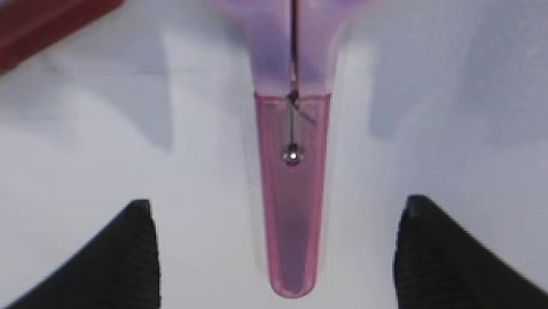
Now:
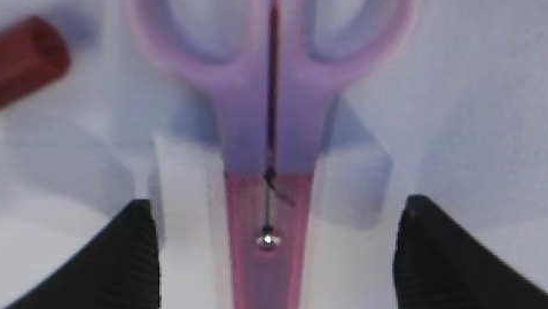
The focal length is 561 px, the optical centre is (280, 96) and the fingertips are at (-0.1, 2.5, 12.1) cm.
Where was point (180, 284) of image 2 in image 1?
[217, 198]
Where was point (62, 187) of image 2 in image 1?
[118, 111]
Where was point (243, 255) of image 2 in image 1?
[272, 170]
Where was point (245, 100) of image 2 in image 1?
[271, 28]
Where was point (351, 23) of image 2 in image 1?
out of view
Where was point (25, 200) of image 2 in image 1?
[86, 121]
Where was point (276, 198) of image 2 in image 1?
[300, 117]
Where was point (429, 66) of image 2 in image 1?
out of view
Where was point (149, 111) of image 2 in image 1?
[190, 40]
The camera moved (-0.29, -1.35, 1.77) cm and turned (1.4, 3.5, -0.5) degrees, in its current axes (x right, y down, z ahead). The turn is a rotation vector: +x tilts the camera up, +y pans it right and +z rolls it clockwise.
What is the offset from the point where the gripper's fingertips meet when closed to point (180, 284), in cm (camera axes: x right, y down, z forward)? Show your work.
Same point in image 1: (217, 198)
Lens distortion: small
Without the rotation = (217, 198) rotated by (-1.4, -3.5, 0.5) degrees = (181, 212)
Shift in y = 212 - 284 = -72 px
Pixels from centre = 212 - 96 = 116 px
Depth = (focal length * move down - pixels from centre * move ahead) / shift = (561 * (-1.35) - 116 * 1.77) / (-72) = (-757.35 - 205.32) / (-72) = -962.67 / (-72) = 13.4 cm
Right of the camera = (x - centre x) * depth / focal length = (180 - 280) * 13.4 / 561 = -2.4 cm
Down from the camera = (y - centre y) * depth / focal length = (284 - 96) * 13.4 / 561 = 4.5 cm
Offset = (right, down, depth) - fingertips = (-2.4, 4.5, 13.4) - (-0.1, 2.5, 12.1) = (-2.3, 2.0, 1.3) cm
Is that point where the fingertips would close? no
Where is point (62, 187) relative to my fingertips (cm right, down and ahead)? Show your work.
Same point in image 1: (118, 111)
Lens distortion: small
Without the rotation = (118, 111) rotated by (-1.4, -3.5, 0.5) degrees = (80, 124)
Shift in y = 124 - 187 = -63 px
Pixels from centre = 124 - 96 = 28 px
Depth = (focal length * move down - pixels from centre * move ahead) / shift = (561 * (-1.35) - 28 * 1.77) / (-63) = (-757.35 - 49.56) / (-63) = -806.91 / (-63) = 12.8 cm
Right of the camera = (x - centre x) * depth / focal length = (62 - 280) * 12.8 / 561 = -5.0 cm
Down from the camera = (y - centre y) * depth / focal length = (187 - 96) * 12.8 / 561 = 2.1 cm
Offset = (right, down, depth) - fingertips = (-5.0, 2.1, 12.8) - (-0.1, 2.5, 12.1) = (-4.9, -0.4, 0.7) cm
Is that point where the fingertips would close? maybe
